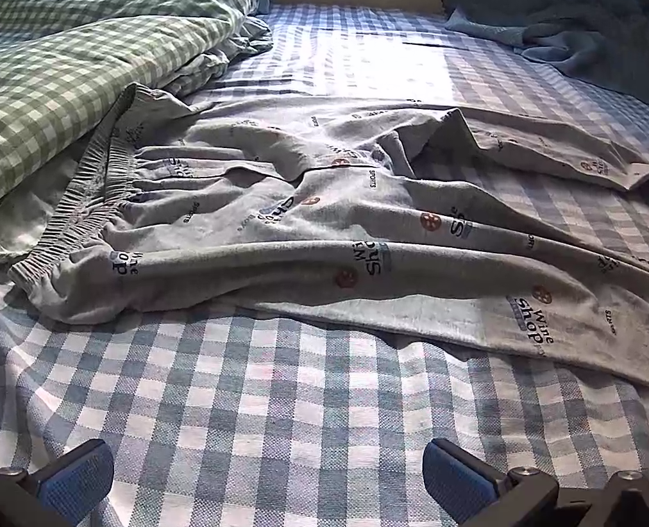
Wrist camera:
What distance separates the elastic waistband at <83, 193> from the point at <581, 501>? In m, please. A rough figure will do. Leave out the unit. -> 0.43
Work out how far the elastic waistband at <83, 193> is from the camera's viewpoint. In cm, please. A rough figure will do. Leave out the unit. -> 39
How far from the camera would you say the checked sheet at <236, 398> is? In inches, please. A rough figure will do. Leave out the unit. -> 10
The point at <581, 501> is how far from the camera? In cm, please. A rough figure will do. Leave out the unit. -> 8
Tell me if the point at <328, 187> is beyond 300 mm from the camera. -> Yes.
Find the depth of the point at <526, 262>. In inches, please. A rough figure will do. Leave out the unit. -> 13
